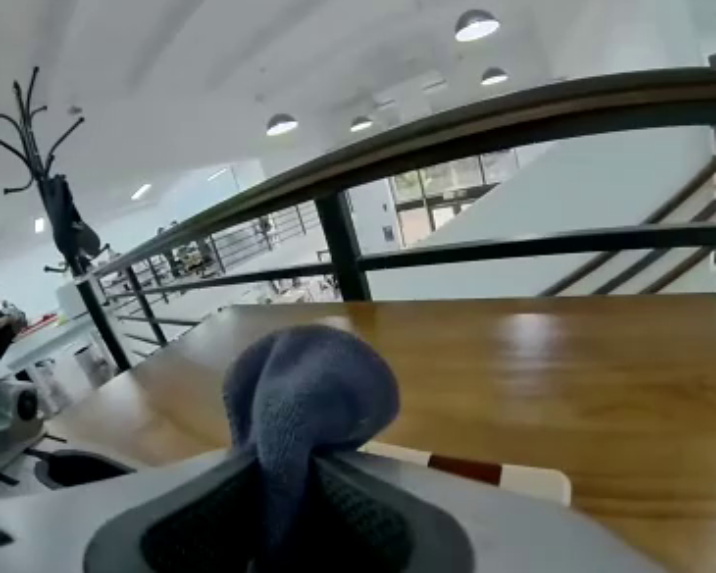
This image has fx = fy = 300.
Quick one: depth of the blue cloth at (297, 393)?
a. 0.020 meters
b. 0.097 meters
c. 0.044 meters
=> b.
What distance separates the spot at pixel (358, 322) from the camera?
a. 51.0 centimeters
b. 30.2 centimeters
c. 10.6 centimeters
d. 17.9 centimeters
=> a.
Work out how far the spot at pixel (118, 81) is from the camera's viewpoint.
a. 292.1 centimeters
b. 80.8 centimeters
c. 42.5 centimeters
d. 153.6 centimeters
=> a.
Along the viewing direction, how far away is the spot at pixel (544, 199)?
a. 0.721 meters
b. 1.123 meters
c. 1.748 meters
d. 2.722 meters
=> c.
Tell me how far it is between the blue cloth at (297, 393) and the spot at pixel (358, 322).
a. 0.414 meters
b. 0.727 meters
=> a.
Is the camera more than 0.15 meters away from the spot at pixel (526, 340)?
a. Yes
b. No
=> a.
